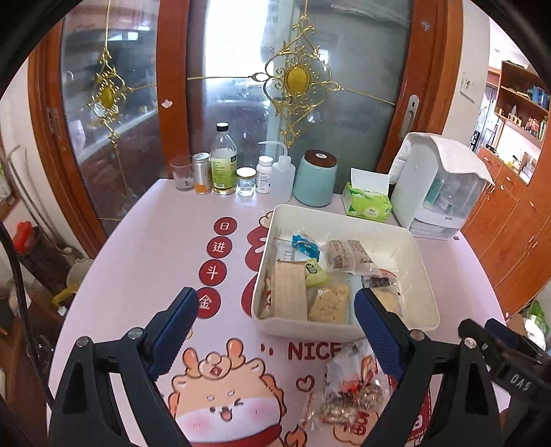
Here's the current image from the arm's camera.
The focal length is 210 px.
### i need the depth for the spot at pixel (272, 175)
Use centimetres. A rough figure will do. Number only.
53

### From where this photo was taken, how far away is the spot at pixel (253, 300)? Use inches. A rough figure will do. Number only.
11

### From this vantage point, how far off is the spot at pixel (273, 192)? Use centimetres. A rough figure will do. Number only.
56

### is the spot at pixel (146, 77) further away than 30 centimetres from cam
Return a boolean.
true

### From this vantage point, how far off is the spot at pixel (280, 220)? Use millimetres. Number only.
440

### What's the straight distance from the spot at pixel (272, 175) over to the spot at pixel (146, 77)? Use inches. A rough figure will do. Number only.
20

